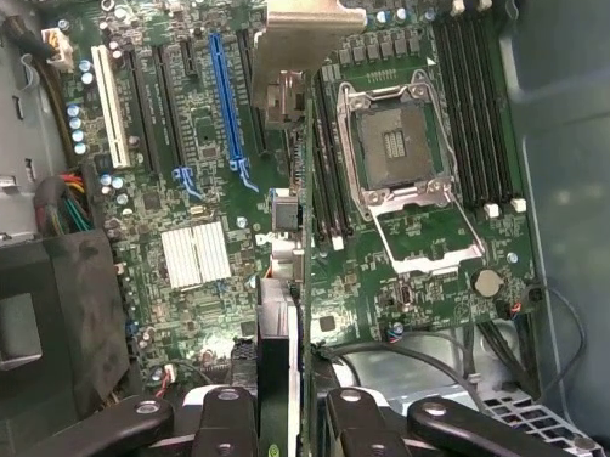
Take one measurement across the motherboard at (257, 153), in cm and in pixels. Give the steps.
Physical span ~ 30.8 cm
Endpoints: (95, 184), (507, 108)
Apparent span = sqrt((507 - 95)**2 + (184 - 108)**2) = 419 px
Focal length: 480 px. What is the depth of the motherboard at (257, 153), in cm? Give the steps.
Distance = focal length * physical span / apparent span = 480 * 30.8 / 419 = 35.3 cm
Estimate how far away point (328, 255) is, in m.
0.355
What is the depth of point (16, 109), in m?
0.286
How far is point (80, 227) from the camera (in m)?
0.321
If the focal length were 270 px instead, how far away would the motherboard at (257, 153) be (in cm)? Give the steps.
Distance = focal length * physical span / apparent span = 270 * 30.8 / 419 = 19.8 cm
